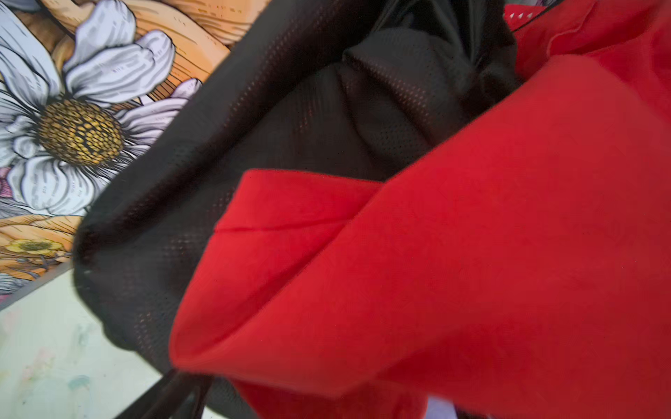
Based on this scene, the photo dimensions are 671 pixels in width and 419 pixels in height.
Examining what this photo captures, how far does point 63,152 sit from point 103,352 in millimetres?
270

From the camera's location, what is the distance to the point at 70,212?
1.264 ft

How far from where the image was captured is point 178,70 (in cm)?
27.2

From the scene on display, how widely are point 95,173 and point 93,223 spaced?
1.169 ft

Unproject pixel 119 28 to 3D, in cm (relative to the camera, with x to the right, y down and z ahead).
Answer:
(-20.3, -17.6, 22.8)

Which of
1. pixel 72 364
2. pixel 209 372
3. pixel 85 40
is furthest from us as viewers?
pixel 72 364

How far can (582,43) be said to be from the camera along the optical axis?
0.16 meters

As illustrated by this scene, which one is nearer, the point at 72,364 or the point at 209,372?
the point at 209,372

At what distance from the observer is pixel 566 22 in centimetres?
16.7

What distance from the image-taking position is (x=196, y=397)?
3.19 inches

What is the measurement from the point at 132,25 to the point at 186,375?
0.31 m

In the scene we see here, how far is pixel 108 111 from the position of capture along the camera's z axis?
28.3 centimetres

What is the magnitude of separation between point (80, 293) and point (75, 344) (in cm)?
44.7

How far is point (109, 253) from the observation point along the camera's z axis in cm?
9.3

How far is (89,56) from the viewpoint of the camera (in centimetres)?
23.7

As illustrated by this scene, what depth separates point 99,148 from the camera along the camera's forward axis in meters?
0.32

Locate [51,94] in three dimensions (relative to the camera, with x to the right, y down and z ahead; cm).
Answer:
(-29.6, -12.8, 25.2)

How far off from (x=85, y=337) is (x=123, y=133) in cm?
30.8

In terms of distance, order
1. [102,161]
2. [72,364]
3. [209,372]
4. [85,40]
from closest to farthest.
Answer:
[209,372] < [85,40] < [102,161] < [72,364]

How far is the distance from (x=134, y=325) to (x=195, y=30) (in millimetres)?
281

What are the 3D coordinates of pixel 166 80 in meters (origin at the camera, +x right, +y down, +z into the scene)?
(-0.191, -0.156, 0.276)

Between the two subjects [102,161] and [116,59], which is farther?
[102,161]
